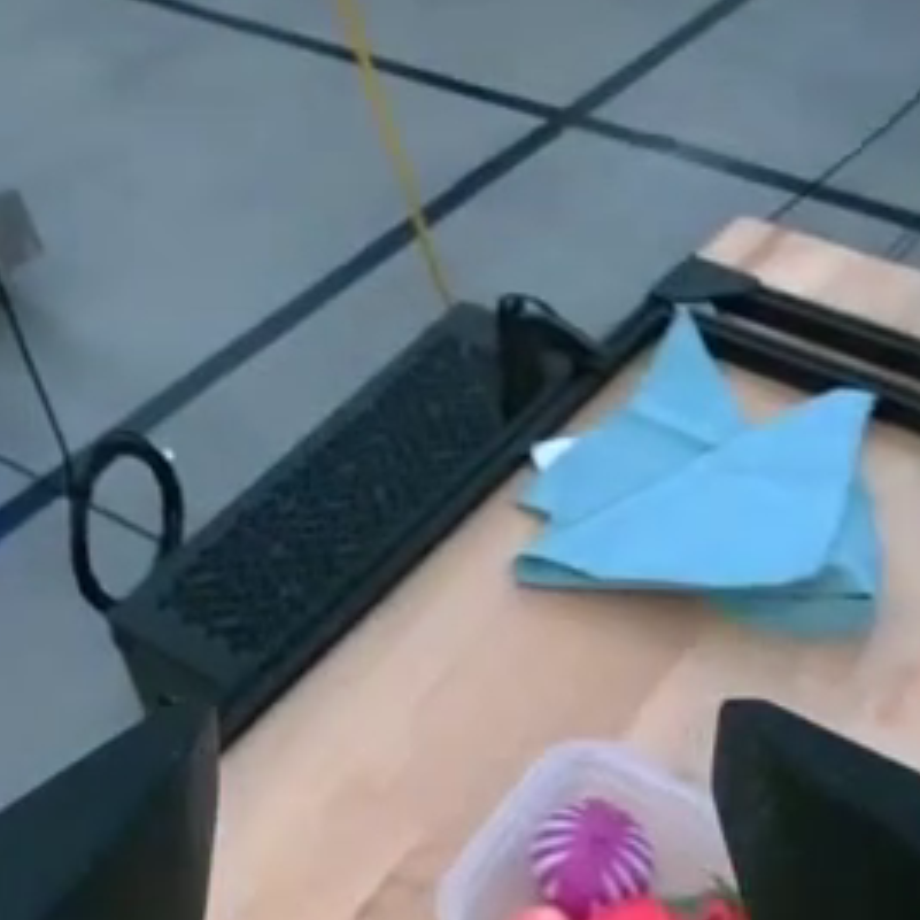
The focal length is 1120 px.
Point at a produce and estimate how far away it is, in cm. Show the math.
Location: (590, 859)
Opposite edges: (534, 878), (642, 834)
Span in pixels = sqrt((642 - 534)**2 + (878 - 834)**2) = 117 px
Physical span ~ 5.3 cm
Distance = focal length * physical span / span in pixels = 1120 * 5.3 / 117 = 50.7 cm
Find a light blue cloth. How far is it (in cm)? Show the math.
Location: (697, 501)
Opposite edges: (577, 443), (868, 498)
Span in pixels = sqrt((868 - 577)**2 + (498 - 443)**2) = 296 px
Physical span ~ 17.8 cm
Distance = focal length * physical span / span in pixels = 1120 * 17.8 / 296 = 67.4 cm
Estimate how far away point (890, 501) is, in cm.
68.6
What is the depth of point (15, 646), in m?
1.818
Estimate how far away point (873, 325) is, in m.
0.782
